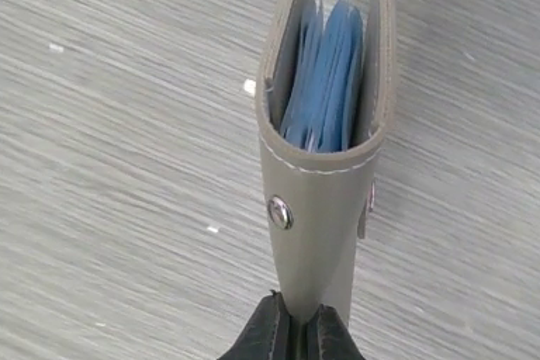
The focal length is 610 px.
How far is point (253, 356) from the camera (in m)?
0.105
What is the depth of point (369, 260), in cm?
25.4
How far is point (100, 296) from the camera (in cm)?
28.1
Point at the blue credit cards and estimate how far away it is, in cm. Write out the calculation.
Pixel: (325, 76)
Edge pixels: (295, 69), (360, 81)
Size in pixels = √((360 - 295)² + (81 - 69)²) = 66 px
Physical size ≈ 1.5 cm
Distance from the camera = focal length × physical size / size in pixels = 610 × 1.5 / 66 = 13.9 cm
